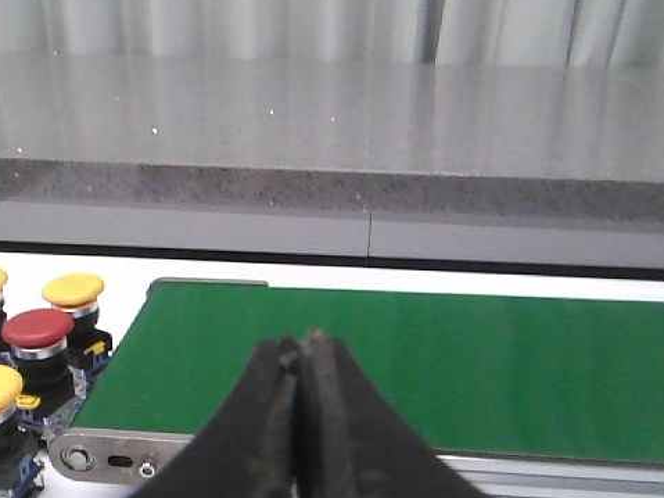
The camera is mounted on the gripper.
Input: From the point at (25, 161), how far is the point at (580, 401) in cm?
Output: The point at (580, 401) lies at a distance from the point at (25, 161) of about 49 centimetres.
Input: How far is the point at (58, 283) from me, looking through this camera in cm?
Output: The estimated depth of the point at (58, 283) from the camera is 43 centimetres.
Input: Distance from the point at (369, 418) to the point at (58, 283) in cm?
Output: The real-world distance between the point at (58, 283) and the point at (369, 418) is approximately 39 centimetres.
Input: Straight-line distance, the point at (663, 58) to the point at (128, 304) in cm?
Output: The Euclidean distance from the point at (663, 58) to the point at (128, 304) measures 87 centimetres.
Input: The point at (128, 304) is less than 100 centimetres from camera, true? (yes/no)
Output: yes
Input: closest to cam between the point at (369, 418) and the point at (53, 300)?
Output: Of the point at (369, 418) and the point at (53, 300), the camera is closer to the point at (369, 418).
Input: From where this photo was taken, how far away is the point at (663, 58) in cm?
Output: The estimated depth of the point at (663, 58) from the camera is 103 centimetres.
